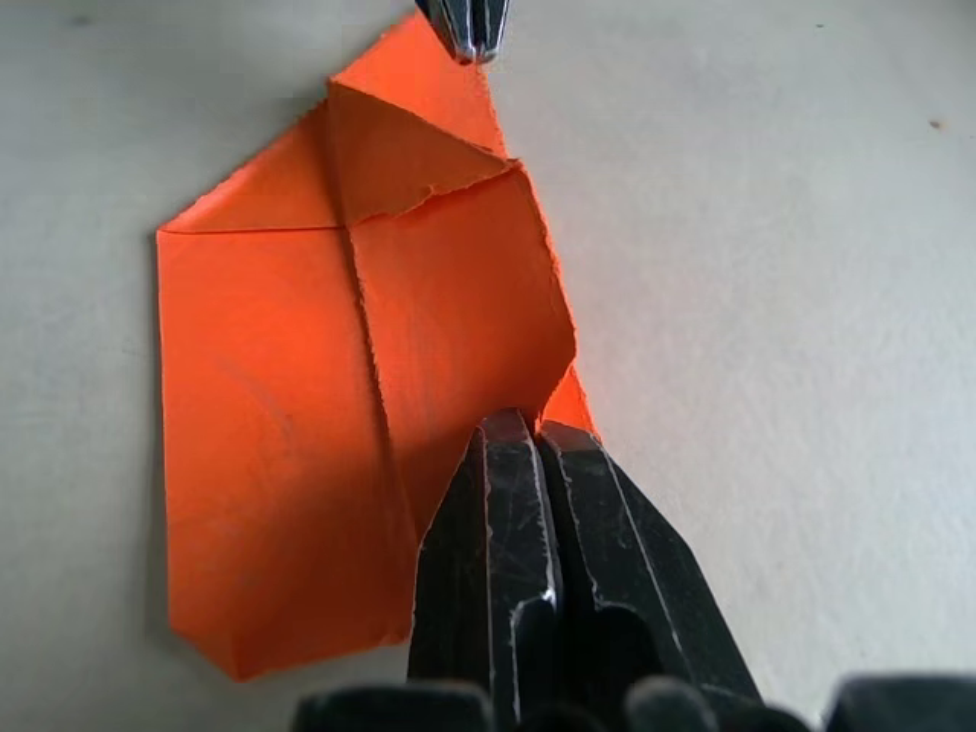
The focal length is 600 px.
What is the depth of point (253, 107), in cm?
13.0
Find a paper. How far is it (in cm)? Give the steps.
Position in the image: (360, 290)
Endpoints: (163, 387), (561, 291)
Size in pixels = √((561 - 163)² + (387 - 291)²) = 409 px
Physical size ≈ 7.2 cm
Distance from the camera = focal length × physical size / size in pixels = 600 × 7.2 / 409 = 10.6 cm
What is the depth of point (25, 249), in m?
0.106
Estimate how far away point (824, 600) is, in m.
0.106
